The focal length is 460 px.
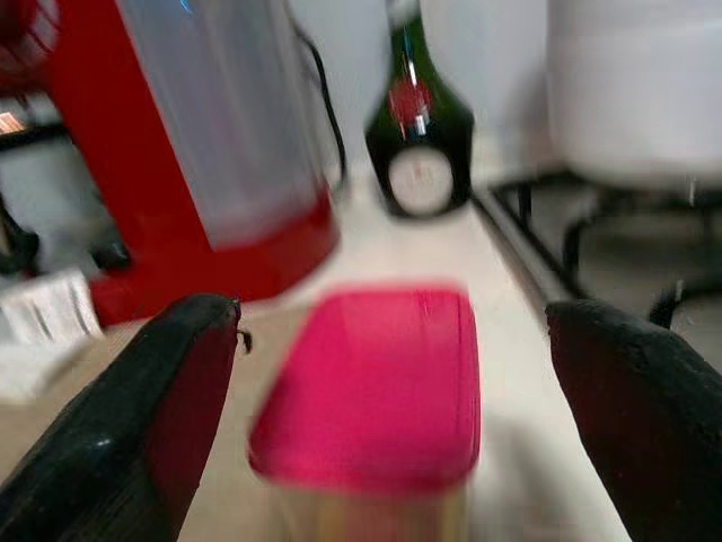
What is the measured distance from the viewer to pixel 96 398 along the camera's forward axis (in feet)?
0.20

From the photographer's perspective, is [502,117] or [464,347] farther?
[502,117]

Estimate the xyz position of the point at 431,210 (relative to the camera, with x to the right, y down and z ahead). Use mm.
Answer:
(67, -52, 426)

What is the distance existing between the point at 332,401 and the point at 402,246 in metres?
0.30

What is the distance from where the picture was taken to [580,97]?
0.993 feet

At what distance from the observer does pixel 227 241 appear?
33.2 centimetres

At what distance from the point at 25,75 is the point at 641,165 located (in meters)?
0.40

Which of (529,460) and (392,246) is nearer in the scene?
(529,460)

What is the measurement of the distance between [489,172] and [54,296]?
43.5cm

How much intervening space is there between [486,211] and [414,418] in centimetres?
34.1

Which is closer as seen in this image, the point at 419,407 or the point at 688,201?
the point at 419,407

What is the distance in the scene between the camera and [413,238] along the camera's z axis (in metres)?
0.43

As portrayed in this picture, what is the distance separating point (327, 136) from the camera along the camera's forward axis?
0.49m

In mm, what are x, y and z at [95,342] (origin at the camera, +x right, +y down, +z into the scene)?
(-206, 60, 354)

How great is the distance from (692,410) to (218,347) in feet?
0.25

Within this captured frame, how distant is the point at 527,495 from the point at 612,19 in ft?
0.86

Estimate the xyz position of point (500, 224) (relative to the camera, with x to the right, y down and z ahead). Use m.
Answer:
(0.121, -0.036, 0.391)

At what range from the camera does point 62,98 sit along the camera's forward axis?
0.30 metres

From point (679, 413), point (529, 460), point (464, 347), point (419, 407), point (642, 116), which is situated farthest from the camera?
point (642, 116)

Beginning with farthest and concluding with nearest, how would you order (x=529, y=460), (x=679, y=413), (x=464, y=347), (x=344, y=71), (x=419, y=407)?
(x=344, y=71) → (x=529, y=460) → (x=464, y=347) → (x=419, y=407) → (x=679, y=413)

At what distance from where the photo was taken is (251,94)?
31.3 cm

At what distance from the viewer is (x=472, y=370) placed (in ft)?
0.45

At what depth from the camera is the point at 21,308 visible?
365 mm
